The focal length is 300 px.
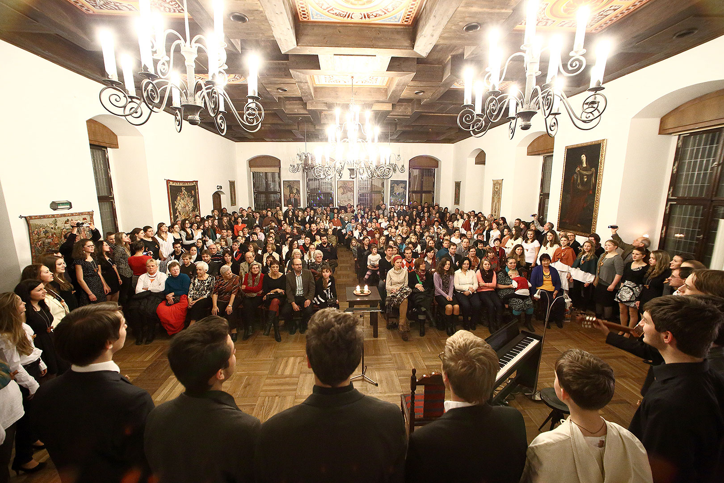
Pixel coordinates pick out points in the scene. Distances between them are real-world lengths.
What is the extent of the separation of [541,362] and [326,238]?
5469mm

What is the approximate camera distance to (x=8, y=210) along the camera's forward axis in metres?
4.11

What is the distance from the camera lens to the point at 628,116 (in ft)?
17.6

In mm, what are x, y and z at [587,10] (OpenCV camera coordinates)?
(1494, -1530, 1983)

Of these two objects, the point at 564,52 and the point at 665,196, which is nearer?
the point at 564,52

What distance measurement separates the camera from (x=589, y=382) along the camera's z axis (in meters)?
1.30

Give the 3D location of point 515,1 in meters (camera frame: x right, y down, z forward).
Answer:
(1.55, -2.42, 3.02)

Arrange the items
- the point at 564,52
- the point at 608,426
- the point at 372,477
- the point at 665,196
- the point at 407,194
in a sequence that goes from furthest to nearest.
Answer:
the point at 407,194
the point at 665,196
the point at 564,52
the point at 608,426
the point at 372,477

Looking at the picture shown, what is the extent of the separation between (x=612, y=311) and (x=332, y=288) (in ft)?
16.6

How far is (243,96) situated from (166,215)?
3.99 m

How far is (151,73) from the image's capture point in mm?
2096

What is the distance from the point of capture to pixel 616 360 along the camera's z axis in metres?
4.11

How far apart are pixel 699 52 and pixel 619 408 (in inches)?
195

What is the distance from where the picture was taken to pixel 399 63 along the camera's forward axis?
509 cm

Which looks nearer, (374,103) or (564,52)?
(564,52)

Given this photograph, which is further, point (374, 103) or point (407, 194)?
point (407, 194)

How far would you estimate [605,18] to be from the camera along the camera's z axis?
3.92 meters

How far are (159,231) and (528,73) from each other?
7.16 m

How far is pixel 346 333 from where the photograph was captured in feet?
3.86

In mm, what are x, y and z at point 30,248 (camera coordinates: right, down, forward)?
(-4872, 102, 4395)

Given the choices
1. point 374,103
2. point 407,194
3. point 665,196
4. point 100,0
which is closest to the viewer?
point 100,0

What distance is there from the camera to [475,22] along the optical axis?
3.51 m

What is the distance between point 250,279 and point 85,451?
3.96 metres
